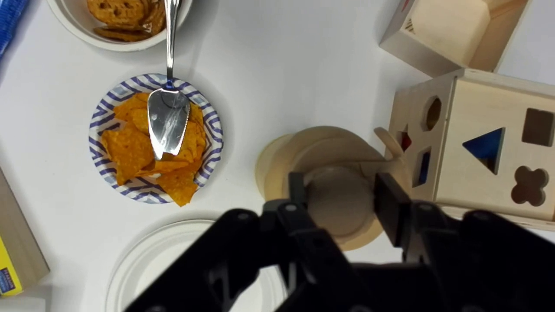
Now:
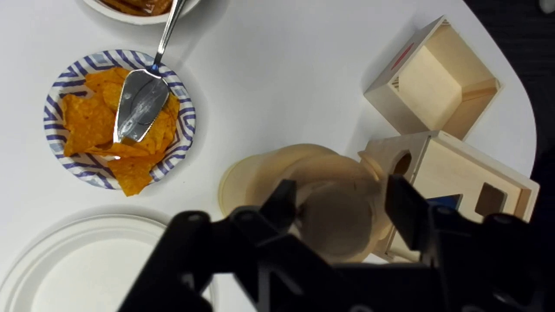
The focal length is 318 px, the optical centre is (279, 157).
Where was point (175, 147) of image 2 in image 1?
[209, 151]
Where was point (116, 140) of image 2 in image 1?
[157, 159]
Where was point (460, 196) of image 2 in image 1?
[503, 129]
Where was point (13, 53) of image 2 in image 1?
[50, 107]
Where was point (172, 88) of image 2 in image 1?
[191, 98]
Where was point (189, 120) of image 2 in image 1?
[214, 124]
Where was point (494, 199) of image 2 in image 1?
[543, 122]
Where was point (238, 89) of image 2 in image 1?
[252, 78]
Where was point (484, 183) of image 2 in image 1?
[528, 109]
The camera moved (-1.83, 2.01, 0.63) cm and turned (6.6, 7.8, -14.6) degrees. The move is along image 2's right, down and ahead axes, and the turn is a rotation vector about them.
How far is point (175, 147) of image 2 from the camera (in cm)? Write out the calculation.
Same point in image 1: (209, 151)
Lens distortion: small
With the camera's turn undone = (209, 151) rotated by (-6.6, -7.8, 14.6) degrees = (161, 164)
Parallax in y = 164 - 147 = 17 px
Pixels from centre = 164 - 157 = 7 px
Depth = (focal length * move down - pixels from centre * move ahead) / parallax = (318 * 2.01 - 7 * 0.63) / 17 = (639.18 - 4.41) / 17 = 634.77 / 17 = 37.3 cm
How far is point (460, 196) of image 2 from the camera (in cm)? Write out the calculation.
Same point in image 1: (503, 129)
Lens distortion: small
With the camera's turn undone = (503, 129) rotated by (-6.6, -7.8, 14.6) degrees = (440, 214)
Parallax in x = 440 - 460 = -20 px
Pixels from centre = 440 - 279 = 161 px
Depth = (focal length * move right - pixels from centre * move ahead) / parallax = (318 * (-1.83) - 161 * 0.63) / (-20) = (-581.94 - 101.43) / (-20) = -683.37 / (-20) = 34.2 cm
